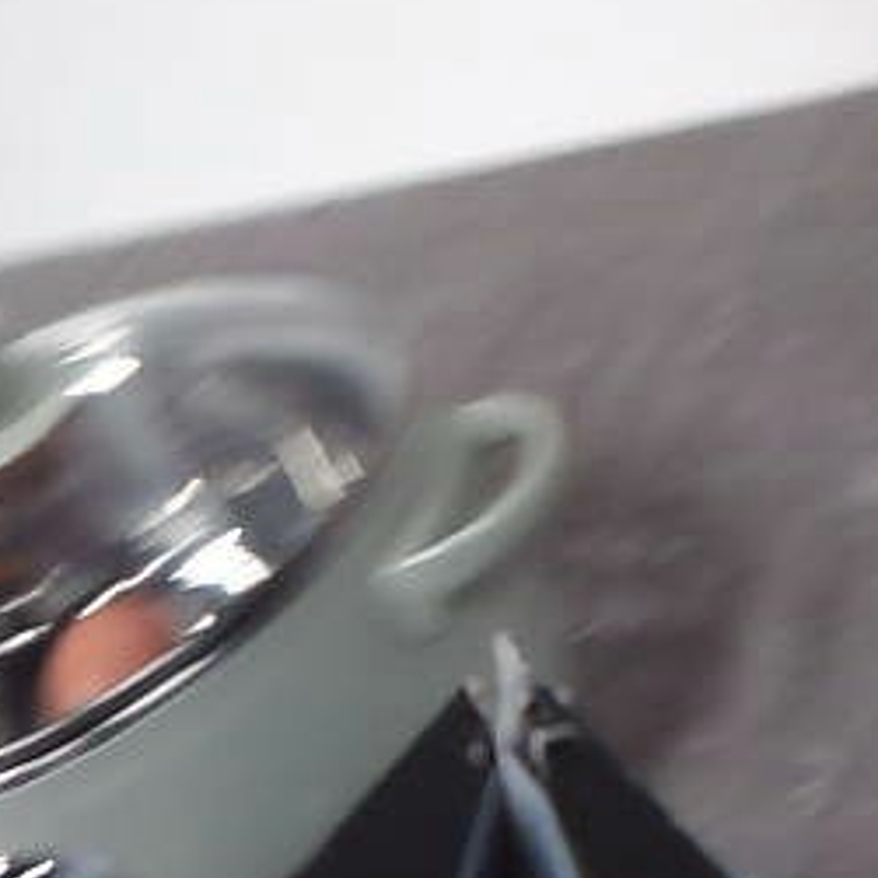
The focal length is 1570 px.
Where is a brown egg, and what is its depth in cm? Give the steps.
Location: (124, 634)
Endpoints: (41, 690), (163, 608)
Size in the image = √((163 - 41)² + (690 - 608)²) = 147 px
Physical size ≈ 4.2 cm
Distance = focal length · physical size / size in the image = 1570 · 4.2 / 147 = 44.9 cm
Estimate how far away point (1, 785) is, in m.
0.341
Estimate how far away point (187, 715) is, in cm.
35.2
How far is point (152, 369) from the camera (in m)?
0.523
